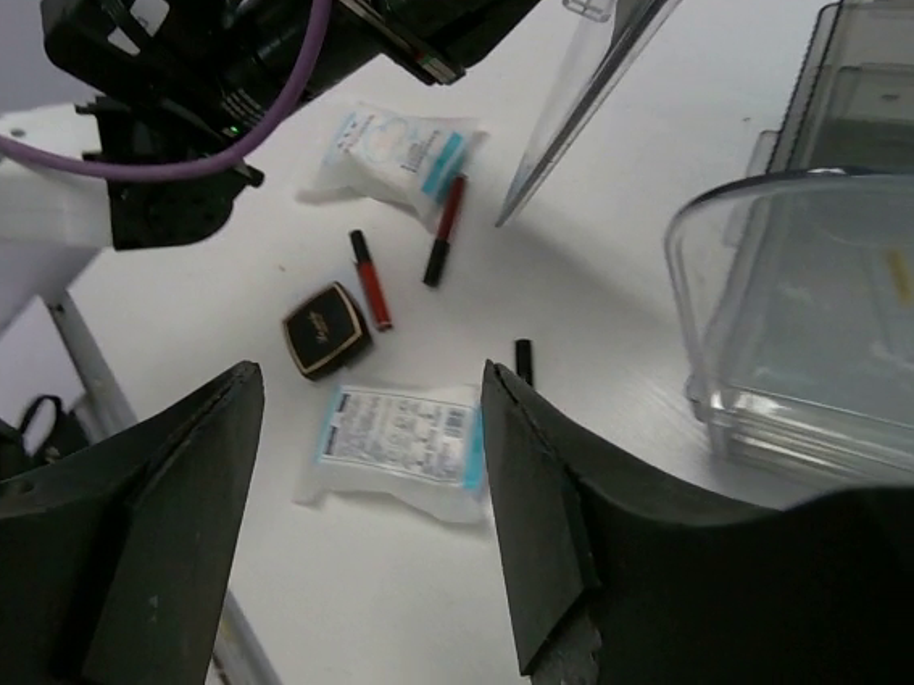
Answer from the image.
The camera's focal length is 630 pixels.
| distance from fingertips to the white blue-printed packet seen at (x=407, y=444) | 11.8 inches |
